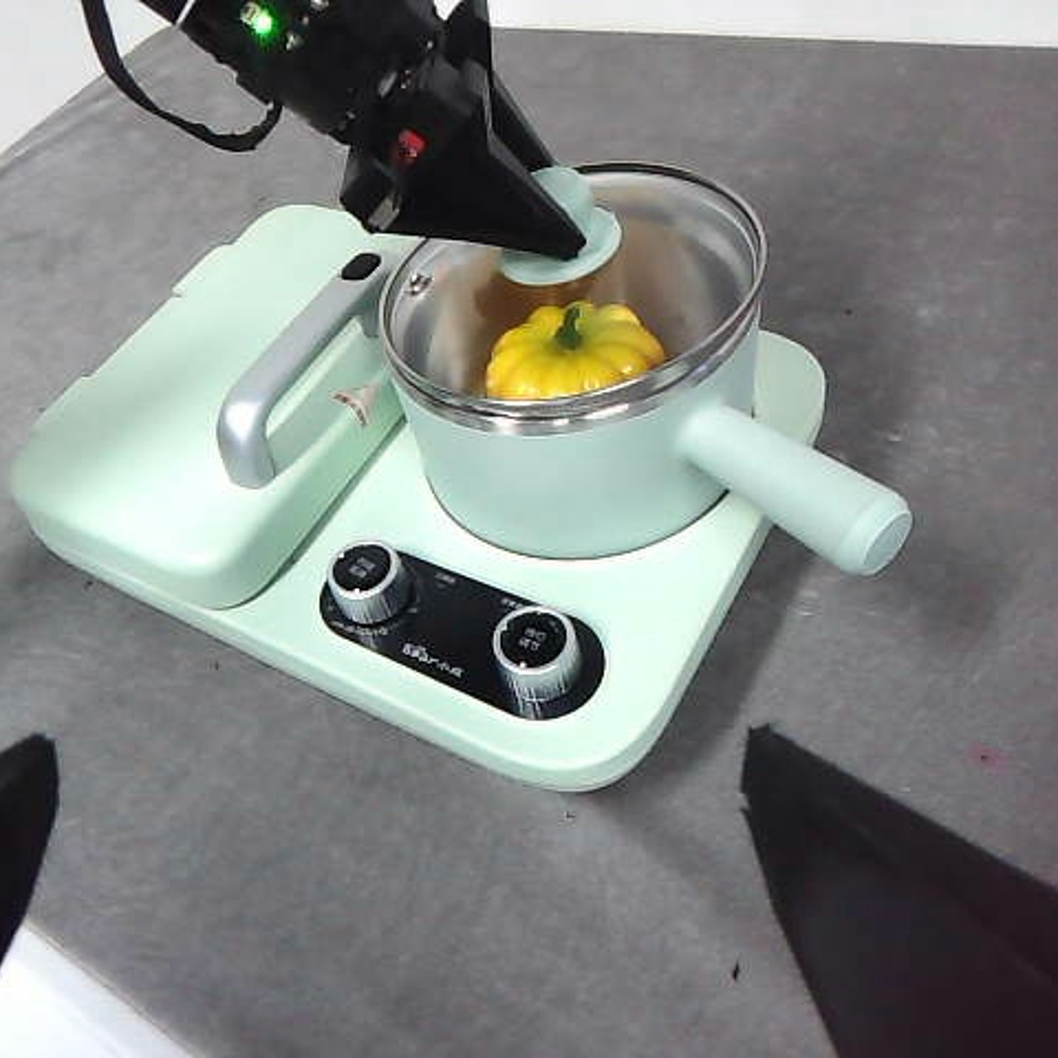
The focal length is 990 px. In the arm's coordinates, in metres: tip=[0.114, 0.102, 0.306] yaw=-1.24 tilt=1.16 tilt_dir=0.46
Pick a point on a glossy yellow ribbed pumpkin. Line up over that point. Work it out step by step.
Glossy yellow ribbed pumpkin: at (571, 353)
Going straight down, the gripper lands: below the image
Gap right in the image ≈ 0.028 m
Gap up in the image ≈ 0.294 m
Image right, in the arm's axes = (cos(yaw), sin(yaw)) = (cos(-1.24), sin(-1.24)) = (0.325, -0.946)
Image up, in the arm's axes = (-sin(yaw), cos(yaw)) = (0.946, 0.325)
Move = gap right × image right + gap up × image up = 0.028 × (0.325, -0.946) + 0.294 × (0.946, 0.325) = (0.287, 0.069) m
New position = tip + move = (0.114, 0.102) + (0.287, 0.069) = (0.401, 0.171) m
Length of the move = √(0.287² + 0.069²) = 0.295 m
Lined up before the move (within 0.02 m)? 0.295 ≥ 0.02, so no
